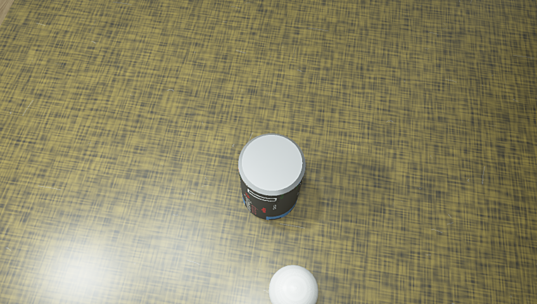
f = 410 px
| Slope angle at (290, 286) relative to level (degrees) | 10 deg |
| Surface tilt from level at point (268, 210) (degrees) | 90 deg |
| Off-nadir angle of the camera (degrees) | 24 deg |
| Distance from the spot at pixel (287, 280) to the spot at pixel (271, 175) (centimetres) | 12 centimeters |
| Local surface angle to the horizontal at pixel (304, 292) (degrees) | 23 deg |
